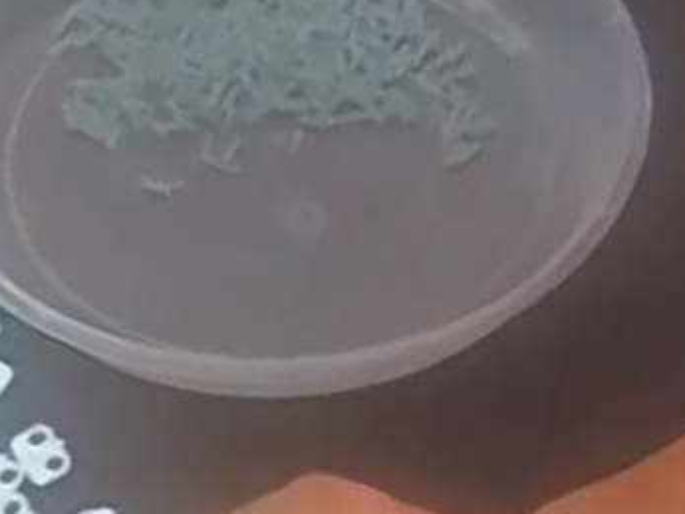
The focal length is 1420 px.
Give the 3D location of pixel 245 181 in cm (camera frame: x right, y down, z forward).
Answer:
(-3.2, -2.5, 47.0)

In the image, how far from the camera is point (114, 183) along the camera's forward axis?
0.470 meters

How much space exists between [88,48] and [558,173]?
0.177m

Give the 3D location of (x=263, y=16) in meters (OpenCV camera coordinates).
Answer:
(-0.029, -0.089, 0.520)

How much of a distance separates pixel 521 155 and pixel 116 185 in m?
0.135

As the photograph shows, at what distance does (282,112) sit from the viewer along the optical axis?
490 millimetres

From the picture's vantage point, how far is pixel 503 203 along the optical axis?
45.7cm

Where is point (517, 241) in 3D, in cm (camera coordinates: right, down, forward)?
(5.5, -0.5, 44.1)

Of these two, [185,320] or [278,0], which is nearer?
[185,320]

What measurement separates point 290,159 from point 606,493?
0.197 meters

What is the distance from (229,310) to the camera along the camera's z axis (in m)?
0.439

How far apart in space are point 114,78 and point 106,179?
0.049m

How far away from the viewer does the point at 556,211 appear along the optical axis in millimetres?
443

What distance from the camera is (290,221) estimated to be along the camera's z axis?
0.461 metres

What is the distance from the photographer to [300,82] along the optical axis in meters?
0.498

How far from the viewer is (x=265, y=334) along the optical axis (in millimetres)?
433

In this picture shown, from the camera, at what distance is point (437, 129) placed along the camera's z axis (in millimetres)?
486

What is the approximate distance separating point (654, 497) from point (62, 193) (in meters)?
0.231

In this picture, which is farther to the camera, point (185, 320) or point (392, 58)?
point (392, 58)

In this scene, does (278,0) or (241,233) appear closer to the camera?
(241,233)

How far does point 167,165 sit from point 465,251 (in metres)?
0.106
